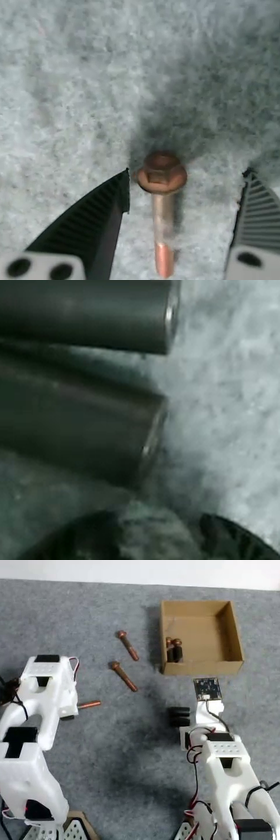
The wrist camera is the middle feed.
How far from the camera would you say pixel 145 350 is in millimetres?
109

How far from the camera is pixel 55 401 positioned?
107 millimetres

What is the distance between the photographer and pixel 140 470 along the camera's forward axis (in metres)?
0.107

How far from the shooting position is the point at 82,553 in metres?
0.106

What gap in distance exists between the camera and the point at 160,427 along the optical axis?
0.359 feet

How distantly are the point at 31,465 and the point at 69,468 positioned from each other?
12 mm

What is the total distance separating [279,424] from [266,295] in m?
0.024

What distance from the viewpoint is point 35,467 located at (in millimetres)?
120

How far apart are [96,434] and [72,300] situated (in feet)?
0.072

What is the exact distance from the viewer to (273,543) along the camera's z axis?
116mm

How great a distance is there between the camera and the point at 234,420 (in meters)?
0.117

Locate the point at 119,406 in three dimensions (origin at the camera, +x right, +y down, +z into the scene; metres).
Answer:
(-0.003, -0.002, 0.106)

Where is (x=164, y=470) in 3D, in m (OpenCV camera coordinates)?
(0.004, 0.009, 0.118)

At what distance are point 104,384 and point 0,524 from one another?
0.033 meters

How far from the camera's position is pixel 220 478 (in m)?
0.117

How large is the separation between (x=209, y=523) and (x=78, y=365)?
37mm

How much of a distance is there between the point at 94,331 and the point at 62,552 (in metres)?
0.036

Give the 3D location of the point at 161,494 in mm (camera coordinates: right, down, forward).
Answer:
(4, 14, 118)
